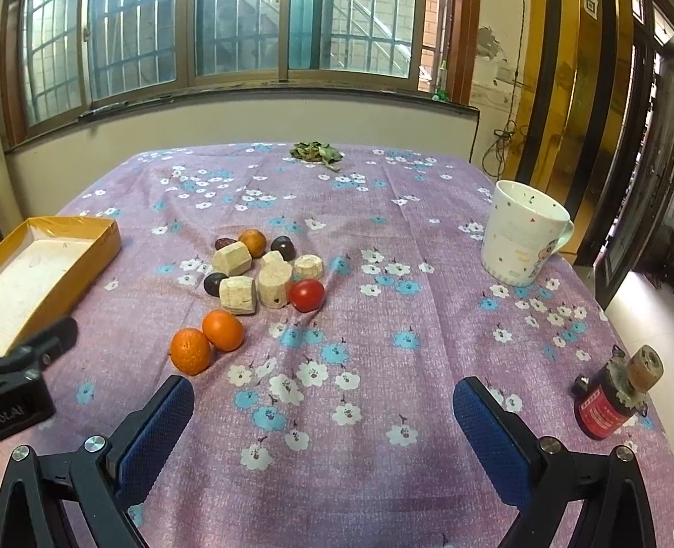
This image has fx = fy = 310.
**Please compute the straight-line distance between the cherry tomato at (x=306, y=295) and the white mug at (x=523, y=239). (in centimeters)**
23.9 centimeters

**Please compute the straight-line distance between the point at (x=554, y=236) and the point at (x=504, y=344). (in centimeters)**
13.8 centimeters

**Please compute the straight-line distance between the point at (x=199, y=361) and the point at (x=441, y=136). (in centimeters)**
143.5 centimeters

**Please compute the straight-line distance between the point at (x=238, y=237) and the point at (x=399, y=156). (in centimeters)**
48.2 centimeters

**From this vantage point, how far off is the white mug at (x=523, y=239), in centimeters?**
29.4 centimeters

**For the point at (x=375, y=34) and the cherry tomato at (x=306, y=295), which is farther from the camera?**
the point at (x=375, y=34)

